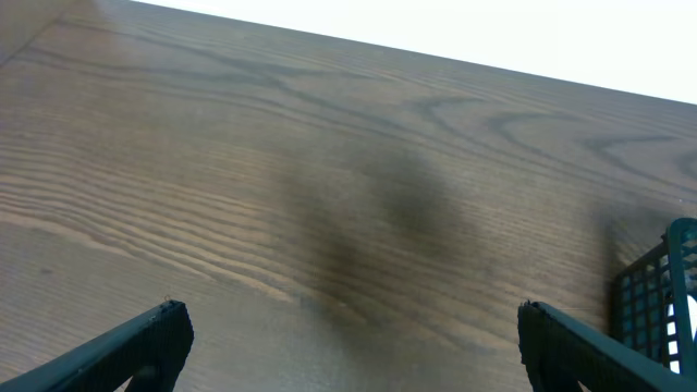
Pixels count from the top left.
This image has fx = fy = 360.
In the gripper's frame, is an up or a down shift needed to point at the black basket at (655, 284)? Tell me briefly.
Move the gripper down.
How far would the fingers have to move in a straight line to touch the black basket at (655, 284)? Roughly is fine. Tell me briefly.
It's 11 in.
